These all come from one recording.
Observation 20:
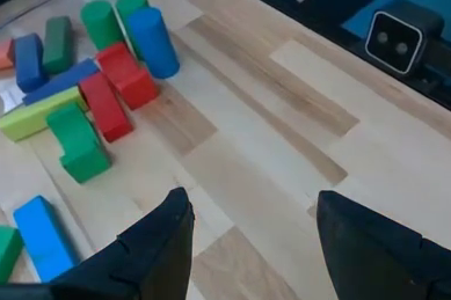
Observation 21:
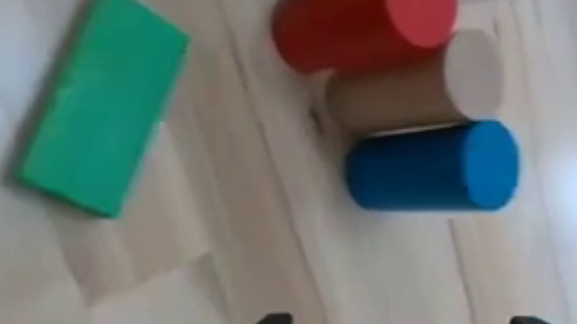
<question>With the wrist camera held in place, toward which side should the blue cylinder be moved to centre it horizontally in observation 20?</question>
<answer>Right.</answer>
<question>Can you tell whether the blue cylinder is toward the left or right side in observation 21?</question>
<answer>Right.</answer>
